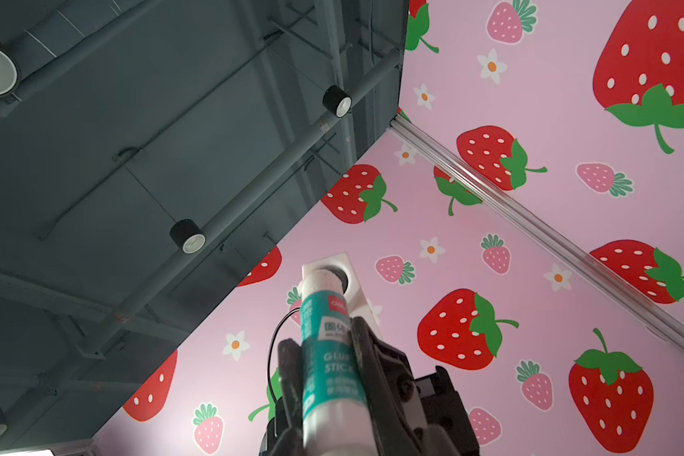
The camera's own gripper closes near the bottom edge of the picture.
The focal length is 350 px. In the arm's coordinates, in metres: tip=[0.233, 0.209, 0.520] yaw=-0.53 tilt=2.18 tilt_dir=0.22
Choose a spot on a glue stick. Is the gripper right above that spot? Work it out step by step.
Glue stick: at (340, 447)
Going straight down, the gripper lands at: (363, 451)
Gap right in the picture ≈ -0.004 m
Gap up in the picture ≈ -0.005 m
Picture right, in the arm's axes = (cos(yaw), sin(yaw)) = (cos(-0.53), sin(-0.53)) = (0.863, -0.506)
Picture up, in the arm's axes = (-sin(yaw), cos(yaw)) = (0.506, 0.863)
Move = gap right × picture right + gap up × picture up = -0.004 × (0.863, -0.506) + (-0.005) × (0.506, 0.863) = (-0.006, -0.002) m
Target = tip + move = (0.233, 0.209) + (-0.006, -0.002) = (0.227, 0.207) m
Distance to move = √((-0.006)² + (-0.002)²) = 0.006 m
Lined up (within 0.02 m)? 0.006 < 0.02, so yes
